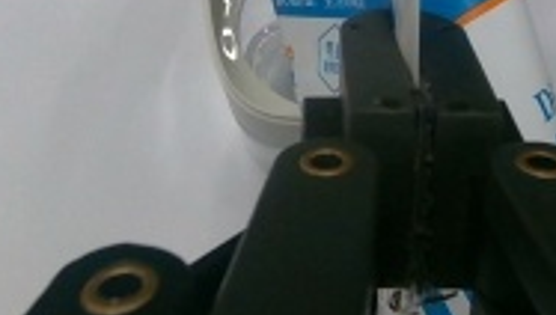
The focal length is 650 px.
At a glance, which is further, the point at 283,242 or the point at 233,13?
the point at 233,13

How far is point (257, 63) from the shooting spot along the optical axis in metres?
0.20

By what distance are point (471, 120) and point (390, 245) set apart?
0.067ft

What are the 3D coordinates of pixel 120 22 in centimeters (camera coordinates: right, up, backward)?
(-6.9, 6.0, -28.9)

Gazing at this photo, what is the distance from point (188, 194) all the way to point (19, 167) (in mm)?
70

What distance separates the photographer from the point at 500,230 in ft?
0.24

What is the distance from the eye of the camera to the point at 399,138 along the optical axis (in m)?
0.09

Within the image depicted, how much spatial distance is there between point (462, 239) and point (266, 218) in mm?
33

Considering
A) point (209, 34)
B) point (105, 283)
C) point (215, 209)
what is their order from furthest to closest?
point (215, 209), point (209, 34), point (105, 283)

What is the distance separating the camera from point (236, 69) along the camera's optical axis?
0.18m

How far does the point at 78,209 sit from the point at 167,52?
7.4 cm

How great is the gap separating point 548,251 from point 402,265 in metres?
0.03

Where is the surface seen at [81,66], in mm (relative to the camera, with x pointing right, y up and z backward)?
(-83, 40, -286)

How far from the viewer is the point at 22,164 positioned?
0.28 meters

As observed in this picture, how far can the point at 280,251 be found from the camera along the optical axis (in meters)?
0.07

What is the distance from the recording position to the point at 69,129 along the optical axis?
28.1 centimetres

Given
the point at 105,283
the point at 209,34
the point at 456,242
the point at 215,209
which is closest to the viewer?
the point at 105,283

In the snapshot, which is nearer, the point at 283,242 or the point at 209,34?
the point at 283,242

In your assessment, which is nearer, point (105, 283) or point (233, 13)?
point (105, 283)

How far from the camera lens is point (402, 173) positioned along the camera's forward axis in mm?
87

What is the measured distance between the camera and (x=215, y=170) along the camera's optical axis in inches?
10.82

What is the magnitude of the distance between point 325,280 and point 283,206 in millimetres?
13

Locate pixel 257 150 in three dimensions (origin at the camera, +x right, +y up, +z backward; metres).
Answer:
(-0.008, 0.004, -0.273)
